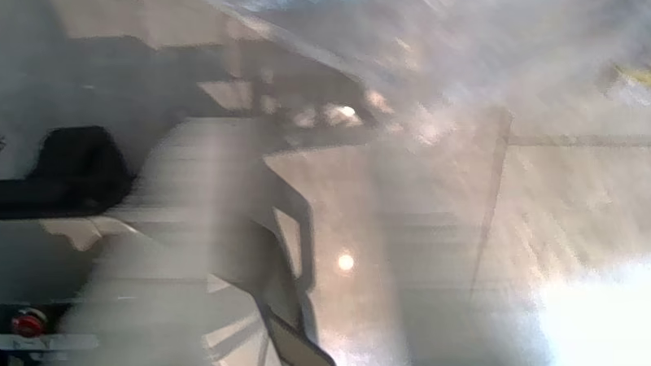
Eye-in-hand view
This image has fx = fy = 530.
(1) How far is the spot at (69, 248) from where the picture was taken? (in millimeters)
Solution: Roughly 450 mm
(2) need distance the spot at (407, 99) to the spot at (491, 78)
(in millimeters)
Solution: Roughly 101 mm
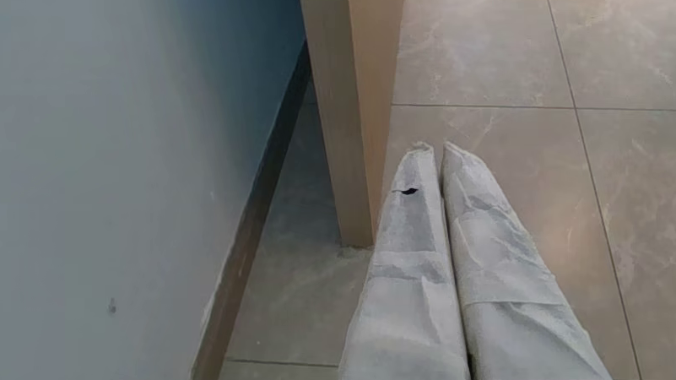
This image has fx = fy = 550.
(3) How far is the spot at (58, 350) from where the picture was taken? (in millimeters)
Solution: Roughly 490 mm
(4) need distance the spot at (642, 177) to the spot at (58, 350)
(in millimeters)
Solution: Roughly 966 mm
